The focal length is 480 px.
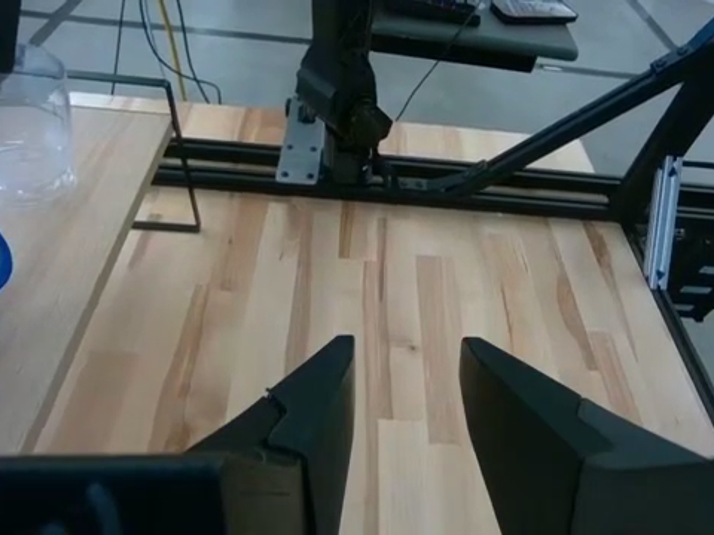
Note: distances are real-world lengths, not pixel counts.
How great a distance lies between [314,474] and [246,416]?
0.013 metres

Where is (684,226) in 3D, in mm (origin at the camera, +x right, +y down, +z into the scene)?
(429, -54, 617)

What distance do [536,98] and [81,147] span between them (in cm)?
187.8

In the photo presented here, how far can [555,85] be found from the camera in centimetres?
200.5

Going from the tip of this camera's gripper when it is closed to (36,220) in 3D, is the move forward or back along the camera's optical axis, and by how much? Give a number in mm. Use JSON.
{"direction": "forward", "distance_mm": 225}

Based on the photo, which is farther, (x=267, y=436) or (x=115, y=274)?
(x=115, y=274)

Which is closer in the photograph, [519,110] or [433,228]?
[433,228]

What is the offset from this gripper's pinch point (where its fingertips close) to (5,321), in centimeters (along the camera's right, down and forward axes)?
(-21.7, 1.1, 17.2)

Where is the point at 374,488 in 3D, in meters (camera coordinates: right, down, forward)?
(0.014, 0.177, 0.383)

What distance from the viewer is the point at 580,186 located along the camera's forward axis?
63.0 centimetres

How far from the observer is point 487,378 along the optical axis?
0.282 feet

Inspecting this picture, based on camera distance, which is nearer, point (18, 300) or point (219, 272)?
point (18, 300)

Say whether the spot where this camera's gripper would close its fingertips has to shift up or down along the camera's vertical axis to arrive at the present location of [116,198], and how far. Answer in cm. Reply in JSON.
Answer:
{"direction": "up", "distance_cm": 7.1}

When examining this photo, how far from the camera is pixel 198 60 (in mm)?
2052

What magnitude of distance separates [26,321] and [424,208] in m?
0.435

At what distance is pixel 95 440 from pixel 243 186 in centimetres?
31.7

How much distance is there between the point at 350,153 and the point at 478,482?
1.200 feet

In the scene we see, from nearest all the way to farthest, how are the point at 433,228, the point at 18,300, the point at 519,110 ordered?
the point at 18,300 → the point at 433,228 → the point at 519,110

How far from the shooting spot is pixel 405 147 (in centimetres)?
67.0

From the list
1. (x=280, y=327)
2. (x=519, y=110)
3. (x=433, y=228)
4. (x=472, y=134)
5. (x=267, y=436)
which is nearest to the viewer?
(x=267, y=436)

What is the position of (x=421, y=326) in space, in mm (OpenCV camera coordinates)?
(66, 60, 489)

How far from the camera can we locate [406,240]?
1.848 feet

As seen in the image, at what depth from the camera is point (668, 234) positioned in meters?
0.547

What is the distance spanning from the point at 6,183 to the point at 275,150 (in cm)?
32.6

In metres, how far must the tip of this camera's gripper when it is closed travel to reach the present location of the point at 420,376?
0.355

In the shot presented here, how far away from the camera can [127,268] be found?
1.640 ft

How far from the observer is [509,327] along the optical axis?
0.498m
